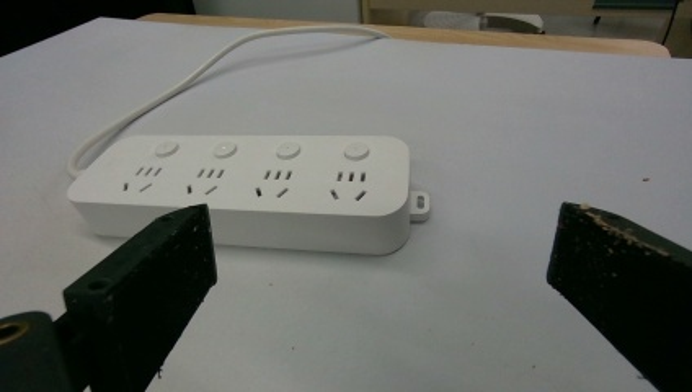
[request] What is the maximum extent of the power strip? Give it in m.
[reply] 0.197 meters
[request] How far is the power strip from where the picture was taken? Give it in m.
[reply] 0.195 meters
